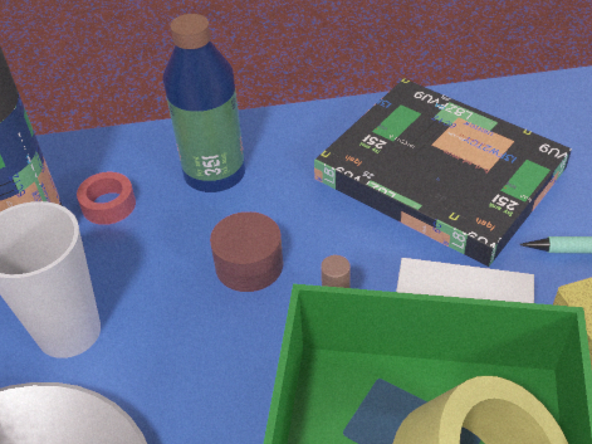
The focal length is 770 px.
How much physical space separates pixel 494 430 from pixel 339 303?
0.135 m

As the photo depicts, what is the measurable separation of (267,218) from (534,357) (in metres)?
0.239

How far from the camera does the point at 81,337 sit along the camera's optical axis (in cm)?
58.8

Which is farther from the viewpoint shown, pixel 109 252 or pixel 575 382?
pixel 109 252

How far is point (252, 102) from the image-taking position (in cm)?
182.8

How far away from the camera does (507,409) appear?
0.468 metres

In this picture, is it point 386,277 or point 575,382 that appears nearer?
point 575,382

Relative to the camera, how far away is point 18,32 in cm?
206.8

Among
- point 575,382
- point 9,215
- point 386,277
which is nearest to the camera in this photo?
point 575,382

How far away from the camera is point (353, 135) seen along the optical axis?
0.725 meters

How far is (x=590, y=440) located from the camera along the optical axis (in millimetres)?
454

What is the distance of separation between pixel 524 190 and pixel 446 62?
130.4 cm

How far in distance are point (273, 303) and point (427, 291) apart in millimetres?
127

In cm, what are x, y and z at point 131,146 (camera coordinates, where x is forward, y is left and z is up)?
(76.6, 16.0, 7.3)

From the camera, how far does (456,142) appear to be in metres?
0.712

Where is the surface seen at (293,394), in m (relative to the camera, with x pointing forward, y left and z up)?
(0.552, 0.002, -0.123)

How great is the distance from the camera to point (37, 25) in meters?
2.085
